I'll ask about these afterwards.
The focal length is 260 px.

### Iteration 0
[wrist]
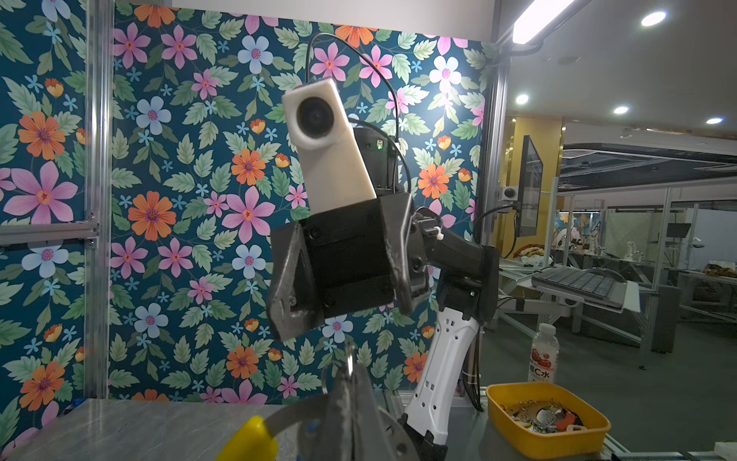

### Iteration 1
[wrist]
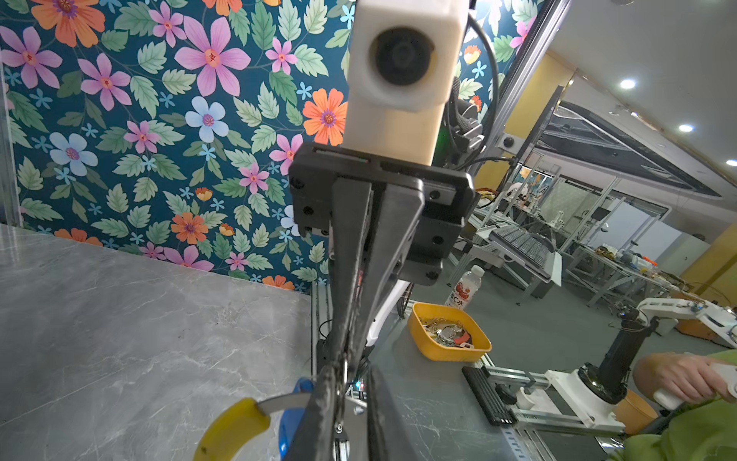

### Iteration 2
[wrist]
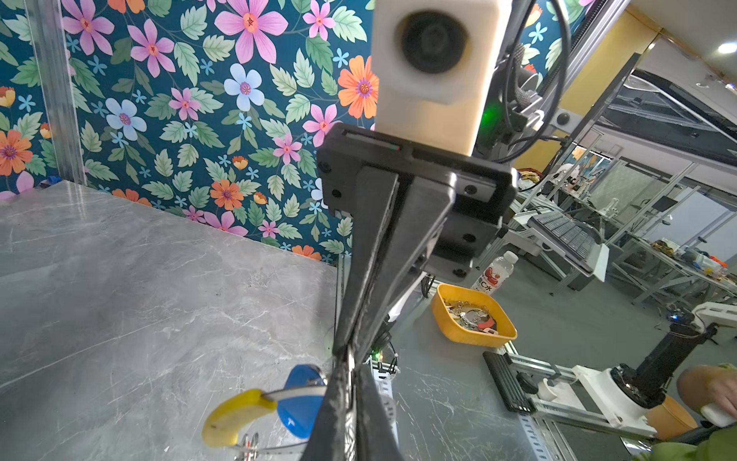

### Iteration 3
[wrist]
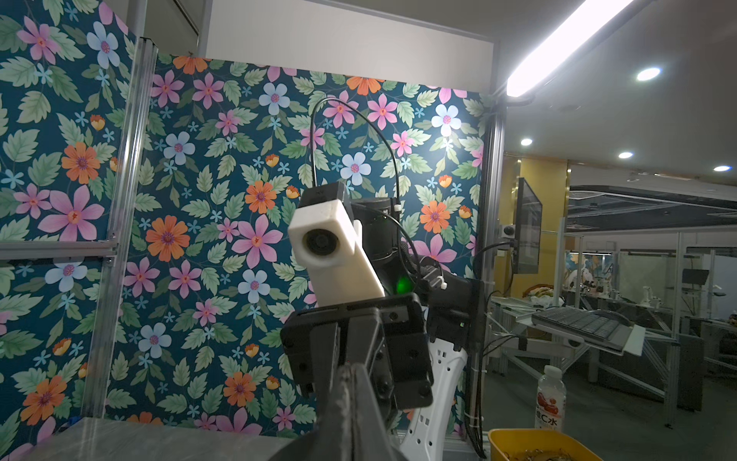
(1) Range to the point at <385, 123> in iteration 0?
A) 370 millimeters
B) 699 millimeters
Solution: B)

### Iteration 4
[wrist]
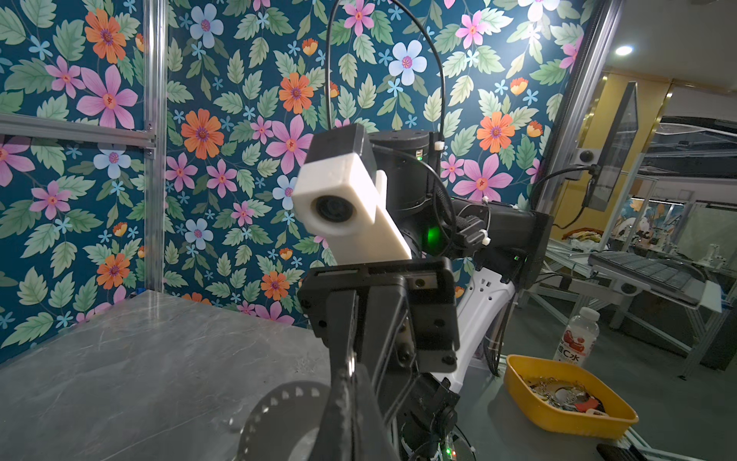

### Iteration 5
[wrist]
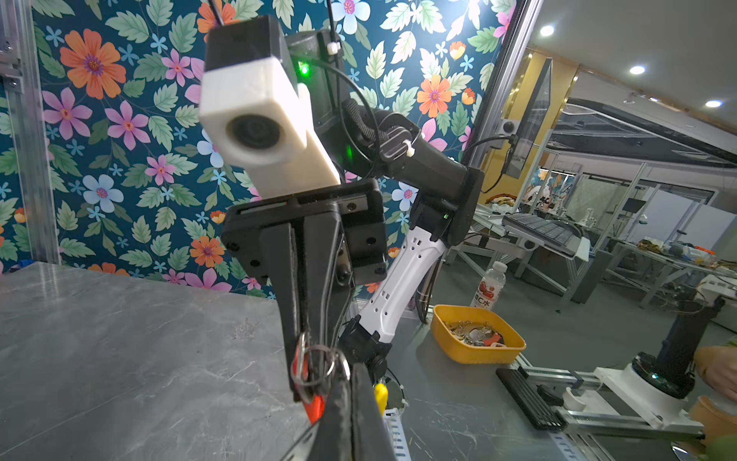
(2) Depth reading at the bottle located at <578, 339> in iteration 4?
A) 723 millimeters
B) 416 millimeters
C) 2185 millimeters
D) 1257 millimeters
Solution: A)
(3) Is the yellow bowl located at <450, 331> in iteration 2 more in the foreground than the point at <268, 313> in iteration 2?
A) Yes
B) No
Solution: B)
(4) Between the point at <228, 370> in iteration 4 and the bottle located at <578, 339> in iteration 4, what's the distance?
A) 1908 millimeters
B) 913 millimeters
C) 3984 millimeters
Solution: B)
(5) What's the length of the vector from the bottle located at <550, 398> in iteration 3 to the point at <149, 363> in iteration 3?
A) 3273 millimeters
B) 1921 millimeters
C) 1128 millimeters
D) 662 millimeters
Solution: C)
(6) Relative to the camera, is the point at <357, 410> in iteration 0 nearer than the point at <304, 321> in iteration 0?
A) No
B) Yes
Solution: B)
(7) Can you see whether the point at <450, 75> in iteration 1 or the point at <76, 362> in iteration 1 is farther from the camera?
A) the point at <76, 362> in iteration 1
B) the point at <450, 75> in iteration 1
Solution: A)
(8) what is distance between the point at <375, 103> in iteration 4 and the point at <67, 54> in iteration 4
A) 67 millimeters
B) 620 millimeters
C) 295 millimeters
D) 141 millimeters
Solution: B)
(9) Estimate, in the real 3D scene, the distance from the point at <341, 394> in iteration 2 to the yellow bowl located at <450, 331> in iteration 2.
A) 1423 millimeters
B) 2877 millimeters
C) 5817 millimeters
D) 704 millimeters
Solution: D)
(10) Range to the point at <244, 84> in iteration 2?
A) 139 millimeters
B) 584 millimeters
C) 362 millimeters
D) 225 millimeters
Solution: B)
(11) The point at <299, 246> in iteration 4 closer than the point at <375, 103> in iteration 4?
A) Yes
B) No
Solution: B)
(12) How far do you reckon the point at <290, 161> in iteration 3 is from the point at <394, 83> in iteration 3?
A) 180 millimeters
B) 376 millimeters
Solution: B)
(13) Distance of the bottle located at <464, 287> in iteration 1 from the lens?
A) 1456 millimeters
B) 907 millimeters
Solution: B)
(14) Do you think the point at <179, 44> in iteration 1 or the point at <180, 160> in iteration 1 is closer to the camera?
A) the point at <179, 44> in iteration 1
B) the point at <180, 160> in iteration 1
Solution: A)
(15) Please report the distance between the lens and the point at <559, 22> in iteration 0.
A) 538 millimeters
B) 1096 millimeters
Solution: A)
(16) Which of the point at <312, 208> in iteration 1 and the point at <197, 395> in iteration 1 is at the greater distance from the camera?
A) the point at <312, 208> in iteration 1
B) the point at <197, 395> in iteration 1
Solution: B)
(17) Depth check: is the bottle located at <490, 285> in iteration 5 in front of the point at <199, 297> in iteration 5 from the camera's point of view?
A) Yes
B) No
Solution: B)
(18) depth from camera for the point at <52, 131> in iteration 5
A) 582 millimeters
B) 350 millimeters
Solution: A)
